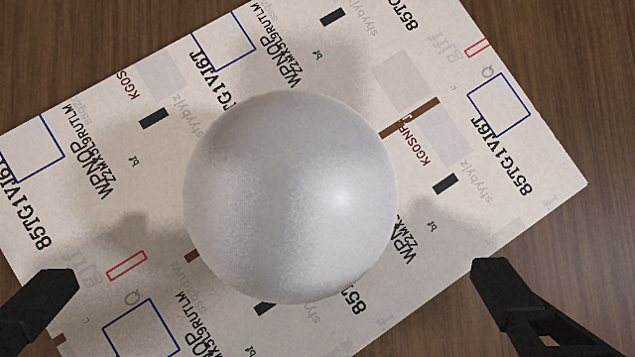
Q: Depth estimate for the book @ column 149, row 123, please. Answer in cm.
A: It's 15.0 centimetres away.
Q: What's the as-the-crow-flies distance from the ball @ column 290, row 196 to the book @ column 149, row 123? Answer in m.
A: 0.095 metres or so.
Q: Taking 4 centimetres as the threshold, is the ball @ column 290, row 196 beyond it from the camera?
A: Yes
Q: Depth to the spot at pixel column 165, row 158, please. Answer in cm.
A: It's about 14.9 centimetres away.
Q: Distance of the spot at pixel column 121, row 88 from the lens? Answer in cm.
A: I'd say 15.1 centimetres.
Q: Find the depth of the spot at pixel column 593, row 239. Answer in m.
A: 0.170 metres or so.
